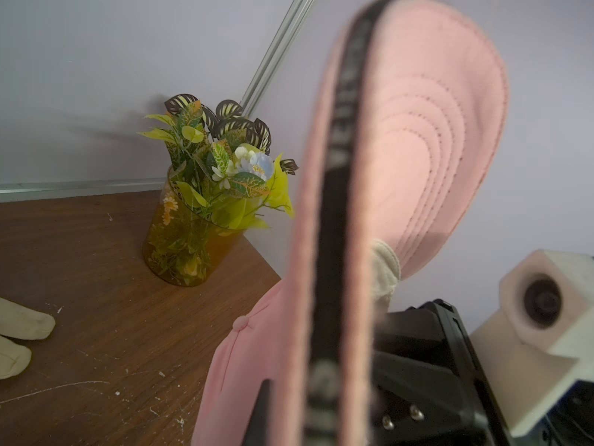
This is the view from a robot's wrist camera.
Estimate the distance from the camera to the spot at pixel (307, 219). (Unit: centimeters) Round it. 6
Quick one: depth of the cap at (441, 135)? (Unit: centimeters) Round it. 12
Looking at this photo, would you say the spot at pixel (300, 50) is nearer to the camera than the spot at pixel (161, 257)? Nope
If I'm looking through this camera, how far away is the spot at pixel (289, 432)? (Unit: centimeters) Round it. 6
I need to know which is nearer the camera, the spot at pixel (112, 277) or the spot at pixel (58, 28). spot at pixel (58, 28)
